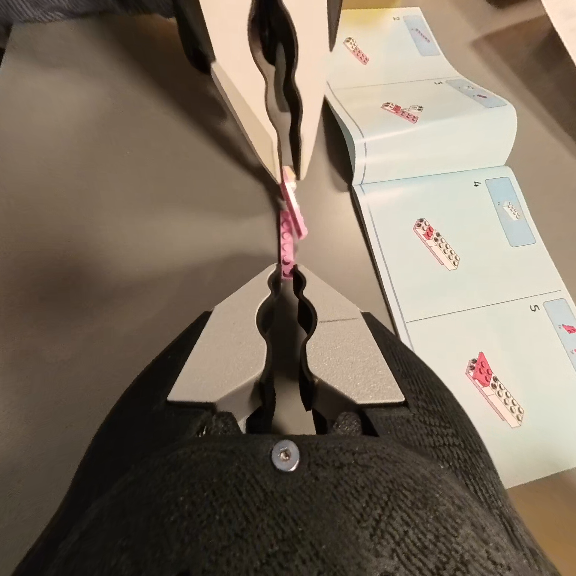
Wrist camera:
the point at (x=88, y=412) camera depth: 0.126 m
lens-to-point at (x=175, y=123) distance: 0.180 m
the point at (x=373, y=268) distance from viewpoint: 0.160 m
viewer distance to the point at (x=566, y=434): 0.139 m
